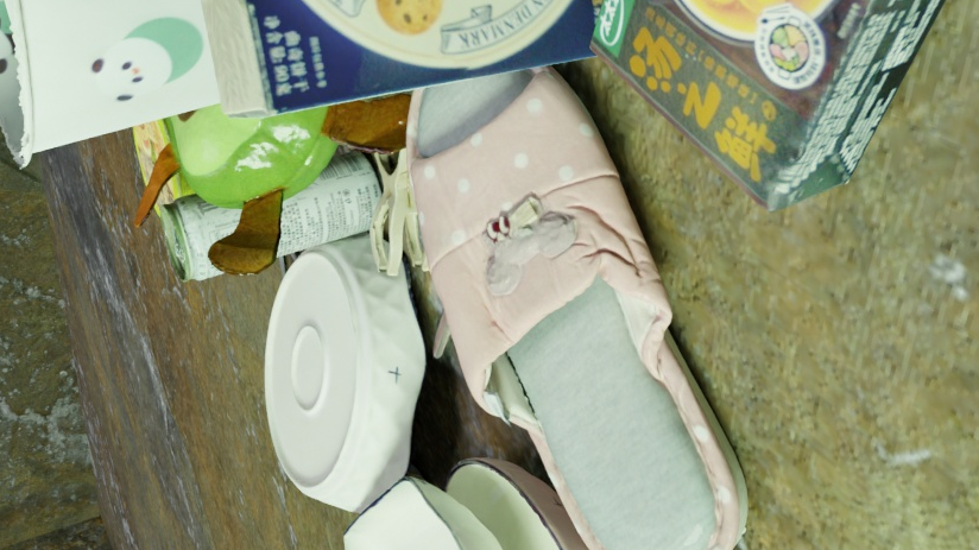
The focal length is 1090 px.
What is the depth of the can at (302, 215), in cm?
75.4
